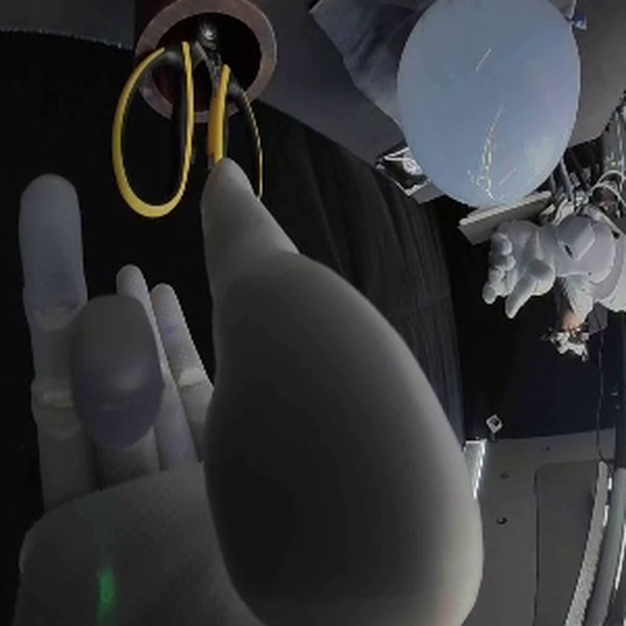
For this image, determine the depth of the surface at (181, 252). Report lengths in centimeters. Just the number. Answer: 48.8
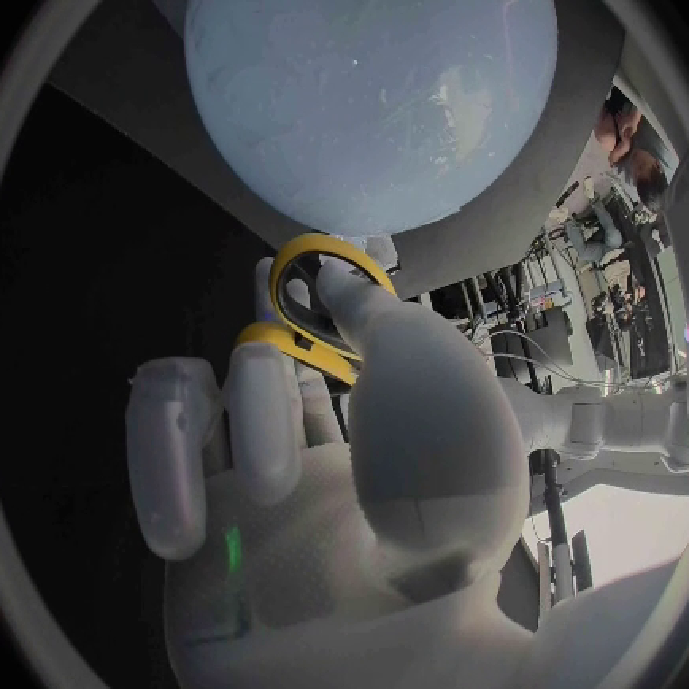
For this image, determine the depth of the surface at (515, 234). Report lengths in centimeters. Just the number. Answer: 38.7
